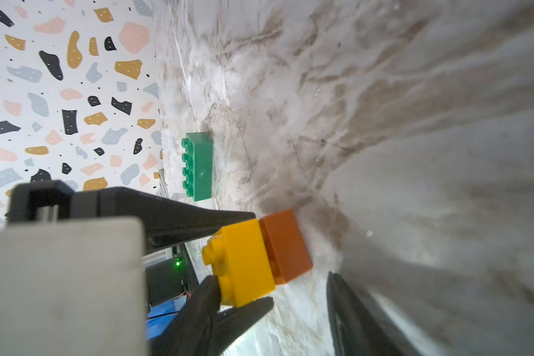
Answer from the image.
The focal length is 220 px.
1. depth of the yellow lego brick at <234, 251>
99 mm
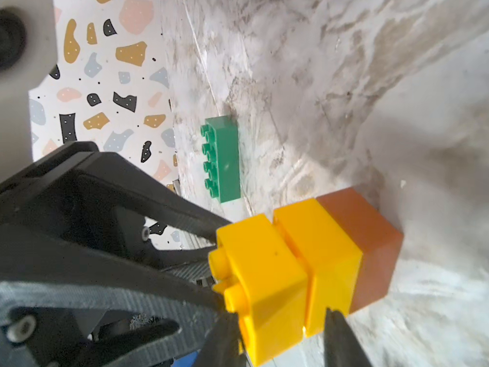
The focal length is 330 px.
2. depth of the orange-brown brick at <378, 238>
118 mm
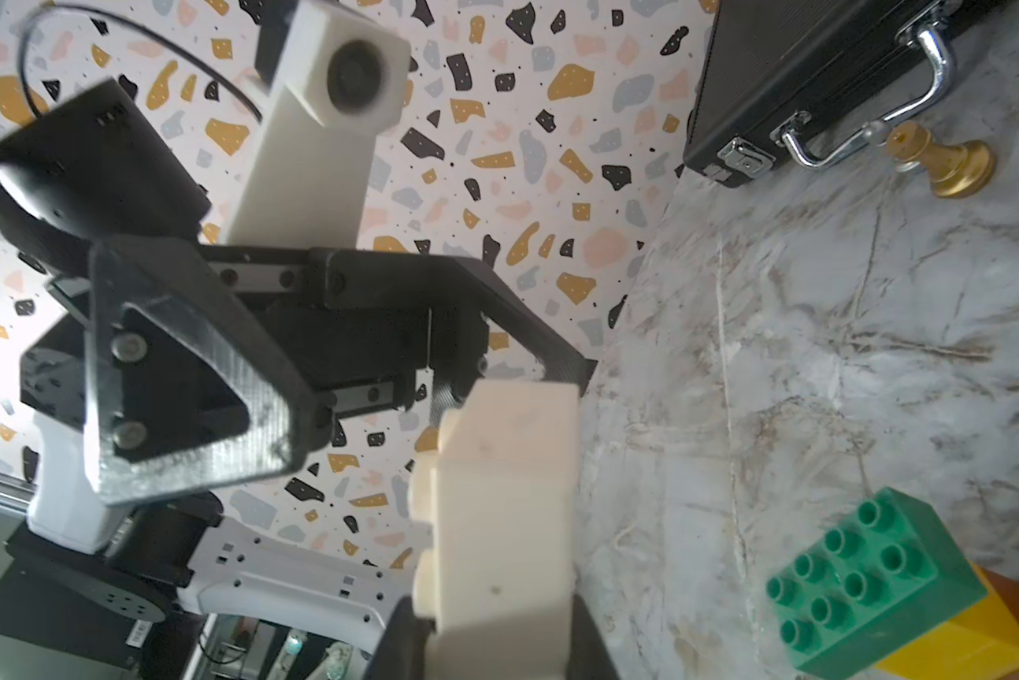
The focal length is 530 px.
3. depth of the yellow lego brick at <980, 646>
173 mm
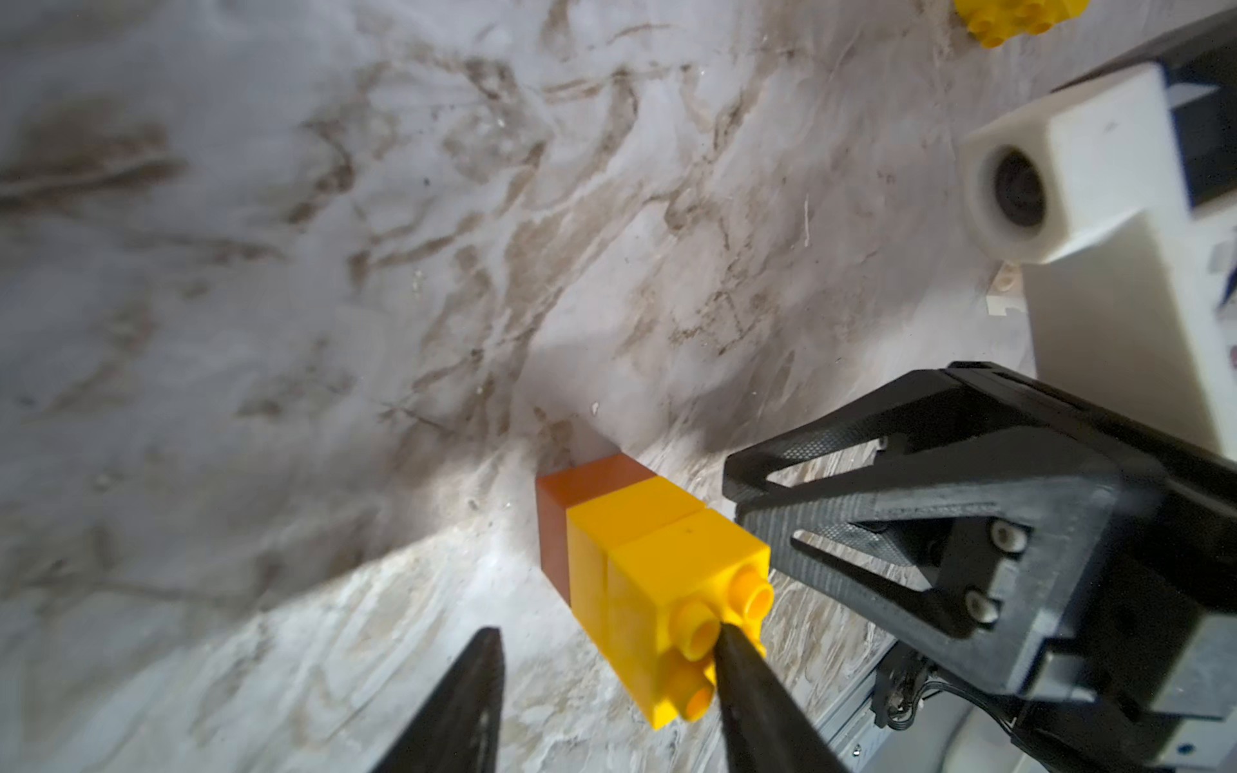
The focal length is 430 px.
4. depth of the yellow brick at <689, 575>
91 mm
